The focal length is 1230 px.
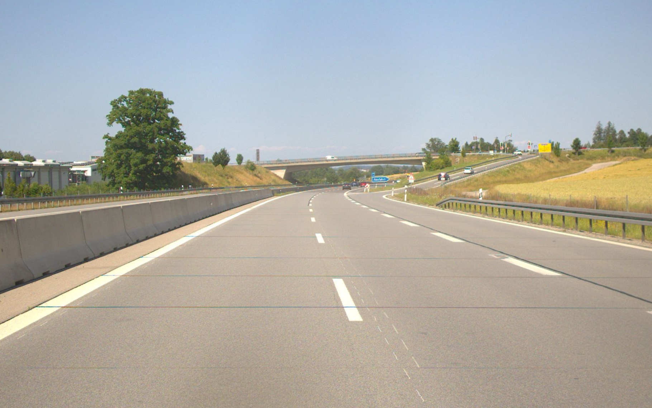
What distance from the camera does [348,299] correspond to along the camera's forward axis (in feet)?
52.7

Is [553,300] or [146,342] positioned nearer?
[146,342]

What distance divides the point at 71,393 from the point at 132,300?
6.78 m

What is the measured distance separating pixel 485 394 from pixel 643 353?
2.93 meters

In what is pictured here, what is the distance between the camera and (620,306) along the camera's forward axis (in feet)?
50.5

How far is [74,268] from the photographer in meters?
22.3

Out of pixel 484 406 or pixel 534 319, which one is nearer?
pixel 484 406

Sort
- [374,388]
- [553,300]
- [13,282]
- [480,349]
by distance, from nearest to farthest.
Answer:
1. [374,388]
2. [480,349]
3. [553,300]
4. [13,282]

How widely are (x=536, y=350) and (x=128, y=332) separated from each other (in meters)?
4.10

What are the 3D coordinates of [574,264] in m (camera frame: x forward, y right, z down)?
(23.63, 4.78, 1.15)

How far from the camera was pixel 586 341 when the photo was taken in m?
12.0

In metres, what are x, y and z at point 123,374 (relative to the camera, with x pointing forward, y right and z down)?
(9.85, -1.62, 1.36)

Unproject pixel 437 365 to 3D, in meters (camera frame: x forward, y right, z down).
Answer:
(10.33, 0.94, 1.34)

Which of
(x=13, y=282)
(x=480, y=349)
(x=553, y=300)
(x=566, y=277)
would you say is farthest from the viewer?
(x=566, y=277)

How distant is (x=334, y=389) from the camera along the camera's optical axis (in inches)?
359

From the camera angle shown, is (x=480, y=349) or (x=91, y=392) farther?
(x=480, y=349)

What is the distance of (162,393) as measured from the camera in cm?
890

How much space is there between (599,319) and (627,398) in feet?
17.1

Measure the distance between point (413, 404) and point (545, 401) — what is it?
967 mm

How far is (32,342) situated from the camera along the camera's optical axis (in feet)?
38.5

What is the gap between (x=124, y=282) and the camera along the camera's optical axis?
1844 cm

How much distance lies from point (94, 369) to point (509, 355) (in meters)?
3.66

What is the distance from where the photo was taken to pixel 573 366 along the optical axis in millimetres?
10306
